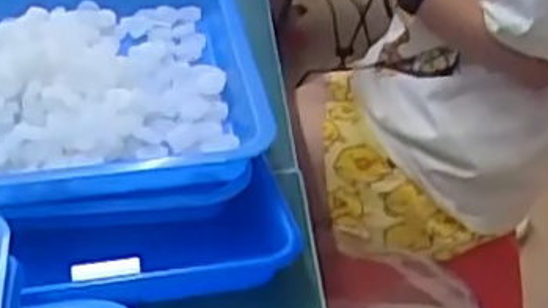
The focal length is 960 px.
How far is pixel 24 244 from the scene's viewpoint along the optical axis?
23.77 inches

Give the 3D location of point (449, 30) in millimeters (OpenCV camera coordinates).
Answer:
(214, -151, 1190)

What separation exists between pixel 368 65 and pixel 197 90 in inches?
26.02

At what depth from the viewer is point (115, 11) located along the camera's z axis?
0.821m

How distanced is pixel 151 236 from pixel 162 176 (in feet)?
0.147

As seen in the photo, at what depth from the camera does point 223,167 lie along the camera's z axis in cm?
60.5

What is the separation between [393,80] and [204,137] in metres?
0.651

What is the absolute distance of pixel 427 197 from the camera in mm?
1214

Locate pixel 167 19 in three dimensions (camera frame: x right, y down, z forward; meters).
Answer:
(-0.092, -0.116, 0.824)

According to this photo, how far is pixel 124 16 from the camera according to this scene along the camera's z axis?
2.694 feet

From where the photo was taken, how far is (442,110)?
119.2 cm

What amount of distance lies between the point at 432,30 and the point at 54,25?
1.875ft

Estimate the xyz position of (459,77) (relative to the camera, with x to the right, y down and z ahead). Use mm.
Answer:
(226, -93, 1195)

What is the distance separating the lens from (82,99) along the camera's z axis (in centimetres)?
68.8

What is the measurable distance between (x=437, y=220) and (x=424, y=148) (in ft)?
0.354

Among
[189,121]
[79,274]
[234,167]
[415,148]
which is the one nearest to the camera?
[79,274]

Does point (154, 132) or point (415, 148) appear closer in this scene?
point (154, 132)

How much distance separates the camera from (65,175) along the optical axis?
58.9 cm

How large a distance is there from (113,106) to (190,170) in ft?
0.363

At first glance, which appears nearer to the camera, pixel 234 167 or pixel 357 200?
pixel 234 167

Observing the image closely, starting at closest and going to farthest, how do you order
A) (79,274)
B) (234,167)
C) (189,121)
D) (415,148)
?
1. (79,274)
2. (234,167)
3. (189,121)
4. (415,148)

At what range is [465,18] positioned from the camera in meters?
1.185

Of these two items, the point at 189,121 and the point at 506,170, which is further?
the point at 506,170
